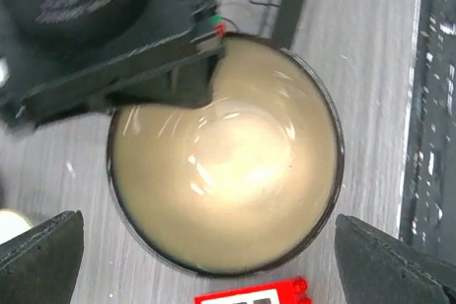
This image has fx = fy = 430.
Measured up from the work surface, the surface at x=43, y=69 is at 10.9 inches.
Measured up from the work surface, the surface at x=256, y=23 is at 0.8 inches.
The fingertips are 9.7 inches off the work surface.
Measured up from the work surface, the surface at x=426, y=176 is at 0.0 inches.
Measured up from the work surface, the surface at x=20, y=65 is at 11.0 inches.
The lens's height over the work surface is 14.9 inches.
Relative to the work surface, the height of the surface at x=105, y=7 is 10.9 inches.
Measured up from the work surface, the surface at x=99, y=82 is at 10.4 inches.
